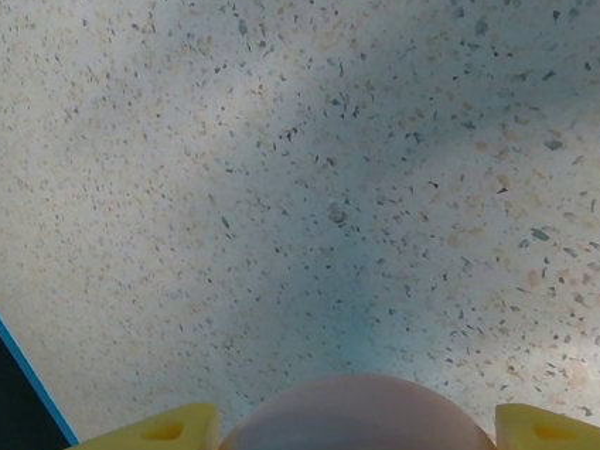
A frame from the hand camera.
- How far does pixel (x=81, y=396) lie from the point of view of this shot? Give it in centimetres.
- 48.1 centimetres
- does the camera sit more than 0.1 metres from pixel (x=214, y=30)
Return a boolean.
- True
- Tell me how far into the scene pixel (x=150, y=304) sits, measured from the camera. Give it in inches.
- 12.8 inches
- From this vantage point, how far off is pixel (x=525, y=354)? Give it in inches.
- 6.7 inches
